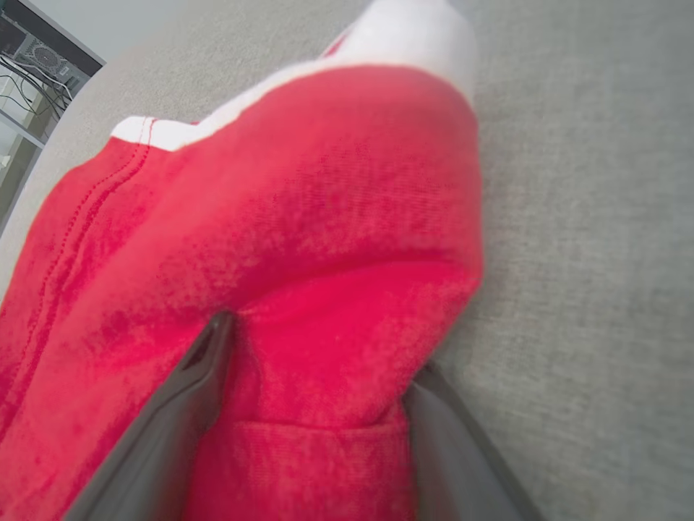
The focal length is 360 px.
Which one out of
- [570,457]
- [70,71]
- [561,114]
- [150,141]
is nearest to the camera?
[570,457]

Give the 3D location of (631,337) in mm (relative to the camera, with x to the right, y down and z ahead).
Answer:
(52, 14, 71)

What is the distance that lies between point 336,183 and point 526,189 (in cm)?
4.9

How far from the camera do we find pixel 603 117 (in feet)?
0.294

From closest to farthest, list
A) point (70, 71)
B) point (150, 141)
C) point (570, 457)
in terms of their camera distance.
point (570, 457) → point (150, 141) → point (70, 71)

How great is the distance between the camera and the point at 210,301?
0.290 feet

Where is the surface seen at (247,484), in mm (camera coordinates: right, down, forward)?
(-22, 50, 76)

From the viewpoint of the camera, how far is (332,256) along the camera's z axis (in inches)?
3.10

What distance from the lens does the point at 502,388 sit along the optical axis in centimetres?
7.8

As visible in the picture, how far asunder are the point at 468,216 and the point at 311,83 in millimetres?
43

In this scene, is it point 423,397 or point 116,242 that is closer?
point 423,397

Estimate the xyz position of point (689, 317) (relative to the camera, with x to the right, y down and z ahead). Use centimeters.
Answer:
(6.1, 1.0, 6.9)

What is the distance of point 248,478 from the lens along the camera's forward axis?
0.077m

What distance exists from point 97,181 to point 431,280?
4.59 inches

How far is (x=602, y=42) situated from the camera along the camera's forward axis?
9.8 cm

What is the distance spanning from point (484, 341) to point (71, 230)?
0.130 m

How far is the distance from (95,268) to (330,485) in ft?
0.314

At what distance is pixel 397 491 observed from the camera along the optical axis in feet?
0.241

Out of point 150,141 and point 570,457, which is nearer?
point 570,457

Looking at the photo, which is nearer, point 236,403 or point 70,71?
point 236,403

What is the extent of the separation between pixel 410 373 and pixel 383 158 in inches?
1.72

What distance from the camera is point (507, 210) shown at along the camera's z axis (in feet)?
0.300

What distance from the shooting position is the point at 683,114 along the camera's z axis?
82 millimetres
